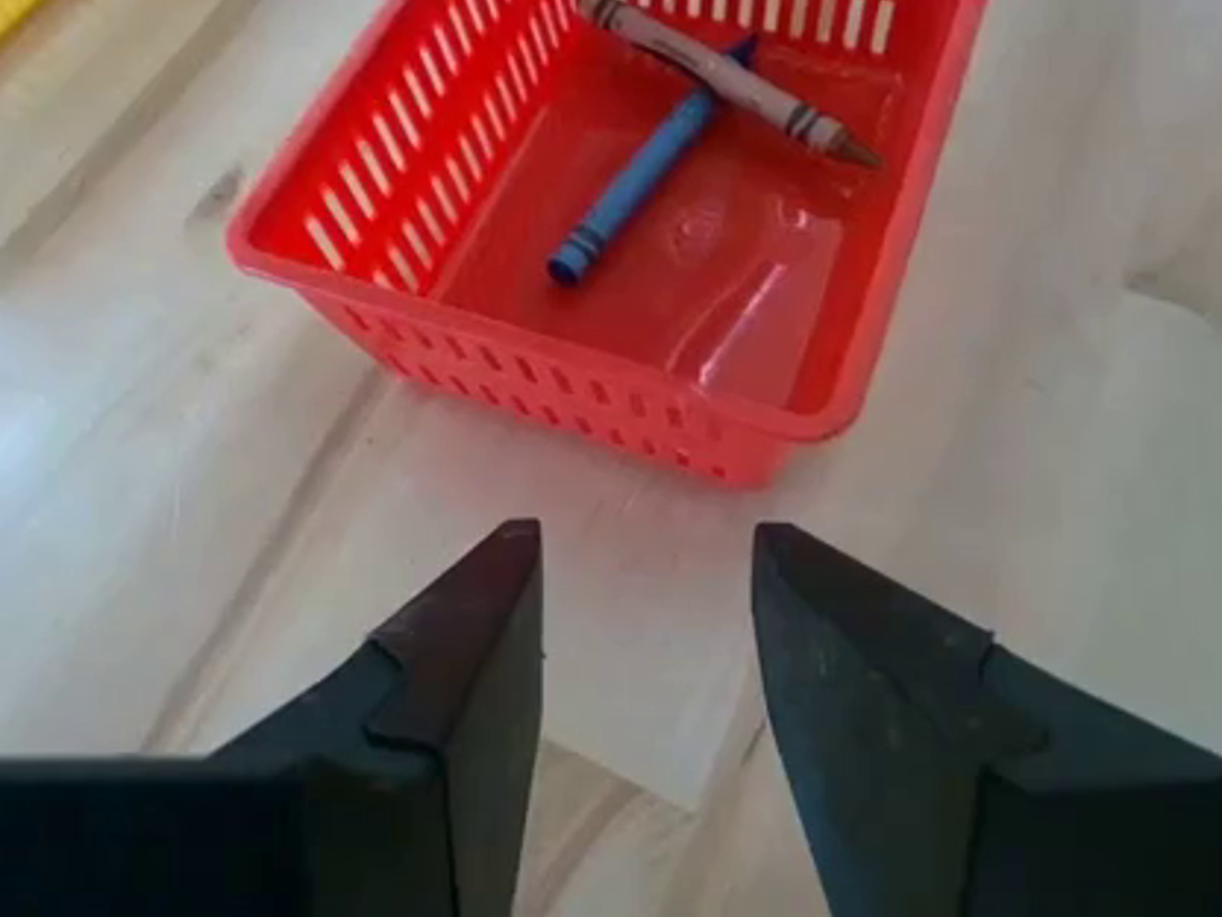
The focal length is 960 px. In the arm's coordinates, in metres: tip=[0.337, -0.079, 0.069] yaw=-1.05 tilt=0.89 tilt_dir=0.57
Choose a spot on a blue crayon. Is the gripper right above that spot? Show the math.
Blue crayon: at (635, 177)
Spot straight below the gripper: (644, 715)
Offset right in the picture ≈ 0.003 m
Offset up in the picture ≈ 0.120 m
Picture right, in the arm's axes = (cos(yaw), sin(yaw)) = (cos(-1.05), sin(-1.05)) = (0.498, -0.867)
Picture up, in the arm's axes = (-sin(yaw), cos(yaw)) = (0.867, 0.498)
Move = offset right · picture right + offset up · picture up = 0.003 · (0.498, -0.867) + 0.120 · (0.867, 0.498) = (0.106, 0.057) m
Goal = tip + move = (0.337, -0.079) + (0.106, 0.057) = (0.443, -0.022) m
Distance to move = √(0.106² + 0.057²) = 0.120 m
Lined up (within 0.02 m)? 0.120 ≥ 0.02, so no
